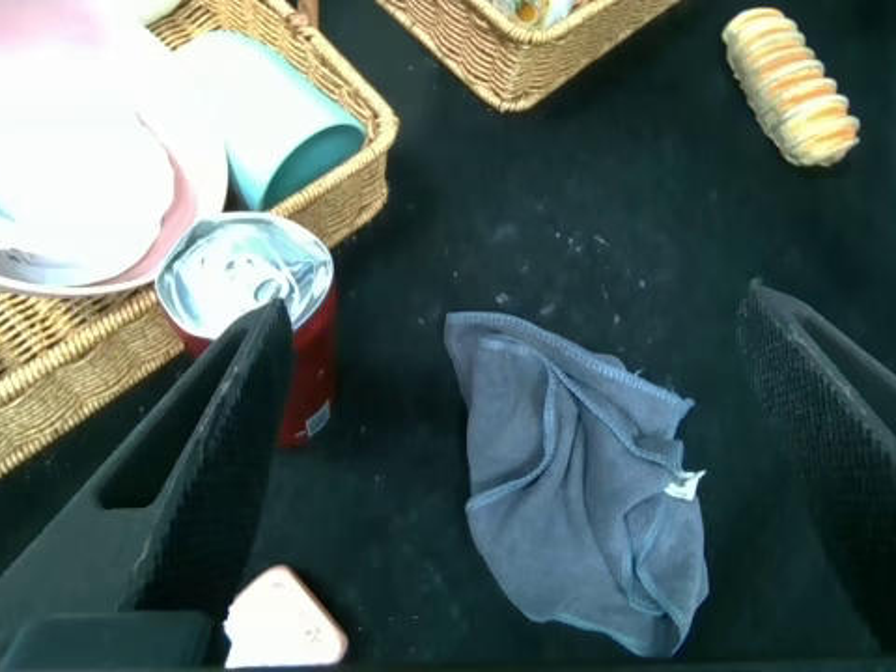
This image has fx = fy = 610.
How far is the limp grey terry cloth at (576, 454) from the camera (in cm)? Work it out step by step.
True size ~ 15.4 cm
Edges: (565, 340), (595, 629)
Size in pixels = sqrt((595 - 565)**2 + (629 - 340)**2) = 291 px
Depth = focal length * true size / size in pixels = 610 * 15.4 / 291 = 32.3 cm
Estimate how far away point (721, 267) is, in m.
0.43
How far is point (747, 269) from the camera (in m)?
0.43
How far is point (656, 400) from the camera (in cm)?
33.9
